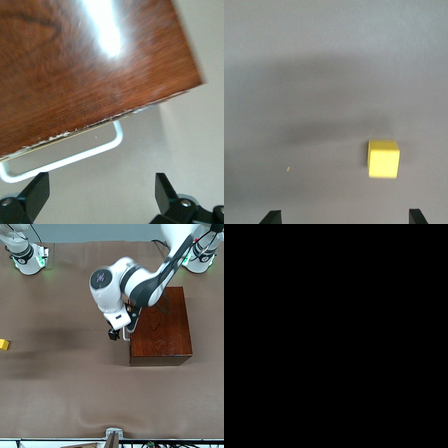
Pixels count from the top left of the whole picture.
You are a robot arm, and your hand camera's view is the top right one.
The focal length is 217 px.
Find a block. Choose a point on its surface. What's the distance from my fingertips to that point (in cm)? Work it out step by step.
Where the fingertips would meet: at (345, 213), depth: about 16.4 cm
Block: at (382, 159), depth: about 36.8 cm
Forward = object depth - fingertip depth = 36.8 - 16.4 = 20.4 cm
Right of the fingertips: about 5.0 cm
Down from the fingertips: about -1.8 cm
Total distance = sqrt(forward^2 + right^2 + down^2) = sqrt(20.4^2 + 5.0^2 + (-1.8)^2) = 21.1 cm
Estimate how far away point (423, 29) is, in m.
0.339
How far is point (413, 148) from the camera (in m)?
0.415
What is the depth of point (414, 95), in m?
0.377
